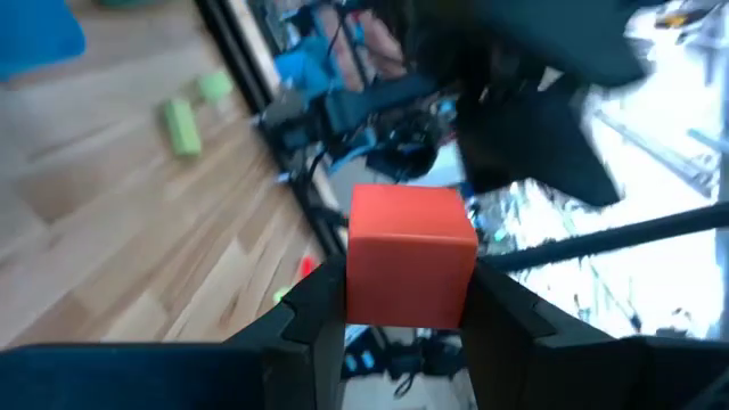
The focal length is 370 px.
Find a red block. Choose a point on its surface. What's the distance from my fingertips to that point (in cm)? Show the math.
Where the fingertips would meet: at (401, 273), depth ≈ 11.0 cm
Red block: at (414, 240), depth ≈ 8.8 cm
Forward = object depth - fingertip depth = 8.8 - 11.0 = -2.2 cm
Right of the fingertips ≈ 0.1 cm
Down from the fingertips ≈ -1.1 cm
Distance = sqrt(forward^2 + right^2 + down^2) = sqrt((-2.2)^2 + 0.1^2 + (-1.1)^2) = 2.5 cm
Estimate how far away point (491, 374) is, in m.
0.075
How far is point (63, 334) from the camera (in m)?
0.258
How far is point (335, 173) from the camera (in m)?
0.677
